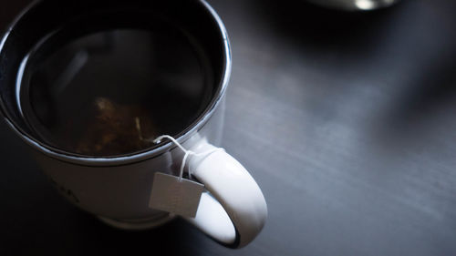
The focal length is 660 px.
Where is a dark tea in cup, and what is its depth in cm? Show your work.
Location: (113, 87)
Edge pixels: (18, 100), (210, 75)
Span in the image = sqrt((210 - 18)**2 + (100 - 75)**2) = 194 px
Real span ~ 9.2 cm
Distance = focal length * real span / span in the image = 660 * 9.2 / 194 = 31.3 cm
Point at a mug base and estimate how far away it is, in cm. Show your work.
Location: (138, 222)
Edge pixels: (99, 220), (175, 216)
Span in the image = sqrt((175 - 99)**2 + (220 - 216)**2) = 76 px
Real span ~ 3.8 cm
Distance = focal length * real span / span in the image = 660 * 3.8 / 76 = 33.0 cm
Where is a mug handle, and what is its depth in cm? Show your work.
Location: (227, 199)
Edge pixels: (203, 140), (245, 244)
Span in the image = sqrt((245 - 203)**2 + (244 - 140)**2) = 112 px
Real span ~ 4.6 cm
Distance = focal length * real span / span in the image = 660 * 4.6 / 112 = 27.1 cm
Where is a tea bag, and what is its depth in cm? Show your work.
Location: (116, 129)
Edge pixels: (79, 139), (151, 120)
Span in the image = sqrt((151 - 79)**2 + (139 - 120)**2) = 74 px
Real span ~ 3.5 cm
Distance = focal length * real span / span in the image = 660 * 3.5 / 74 = 31.2 cm
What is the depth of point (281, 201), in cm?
34.4
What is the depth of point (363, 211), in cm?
34.1
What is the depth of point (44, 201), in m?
0.343
